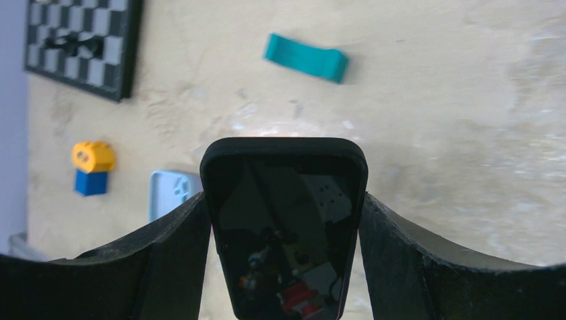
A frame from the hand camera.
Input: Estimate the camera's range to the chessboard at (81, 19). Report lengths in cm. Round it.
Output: 43 cm
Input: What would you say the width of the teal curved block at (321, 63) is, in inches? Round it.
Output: 1 in
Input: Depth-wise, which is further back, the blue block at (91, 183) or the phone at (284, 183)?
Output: the blue block
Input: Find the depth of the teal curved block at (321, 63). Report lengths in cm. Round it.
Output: 25 cm
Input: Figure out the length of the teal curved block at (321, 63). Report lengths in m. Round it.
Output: 0.07 m
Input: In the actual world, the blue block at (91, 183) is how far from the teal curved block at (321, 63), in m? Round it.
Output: 0.39 m
